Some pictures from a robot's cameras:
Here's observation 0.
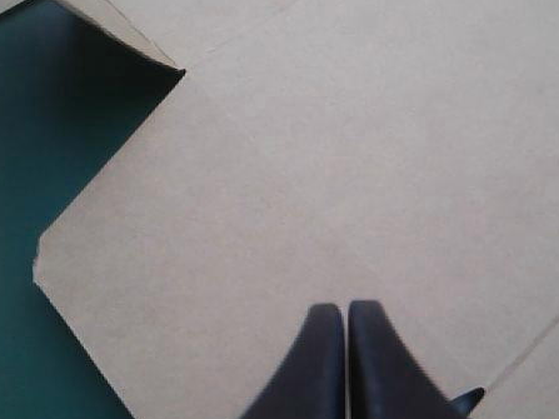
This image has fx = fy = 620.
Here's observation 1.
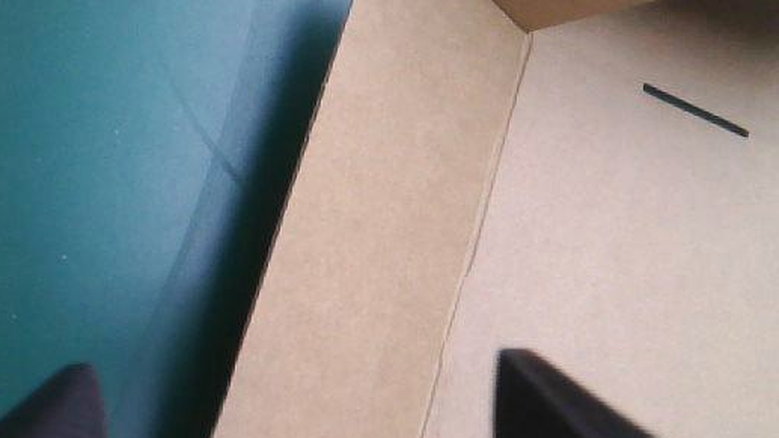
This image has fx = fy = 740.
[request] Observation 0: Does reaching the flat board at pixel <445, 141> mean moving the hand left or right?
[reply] right
